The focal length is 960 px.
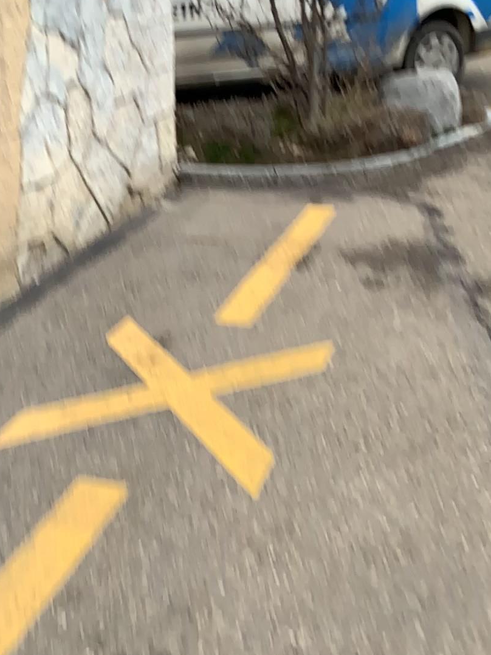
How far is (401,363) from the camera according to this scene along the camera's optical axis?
11.2 ft

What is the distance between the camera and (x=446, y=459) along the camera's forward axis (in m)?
2.78

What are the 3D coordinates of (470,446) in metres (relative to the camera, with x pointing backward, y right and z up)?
(-2.86, 0.65, -0.34)

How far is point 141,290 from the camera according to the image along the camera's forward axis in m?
4.06

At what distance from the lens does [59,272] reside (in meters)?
4.23

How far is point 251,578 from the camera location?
2.25 metres

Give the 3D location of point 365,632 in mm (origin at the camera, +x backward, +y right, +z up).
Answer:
(-2084, 253, -649)

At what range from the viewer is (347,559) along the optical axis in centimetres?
233

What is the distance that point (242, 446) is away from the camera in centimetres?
270

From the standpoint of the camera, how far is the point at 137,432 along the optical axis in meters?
2.86

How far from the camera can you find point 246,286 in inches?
162

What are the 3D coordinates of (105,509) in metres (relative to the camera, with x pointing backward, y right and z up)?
(-2.49, -0.36, -0.47)
